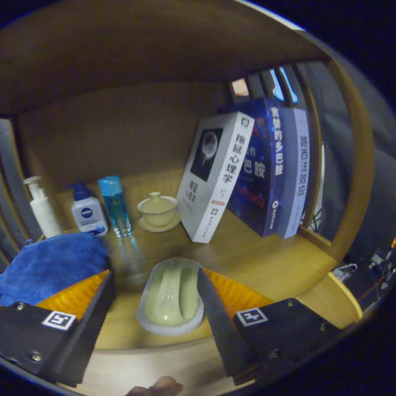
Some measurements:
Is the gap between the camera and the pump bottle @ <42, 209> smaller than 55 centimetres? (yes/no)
Yes
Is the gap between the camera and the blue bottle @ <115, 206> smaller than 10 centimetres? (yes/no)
No
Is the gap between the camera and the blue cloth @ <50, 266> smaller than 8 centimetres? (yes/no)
No
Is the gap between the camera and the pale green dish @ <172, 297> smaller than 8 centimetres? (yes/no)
No
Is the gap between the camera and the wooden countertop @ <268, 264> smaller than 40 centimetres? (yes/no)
Yes
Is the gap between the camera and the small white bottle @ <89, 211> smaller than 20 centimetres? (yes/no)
No
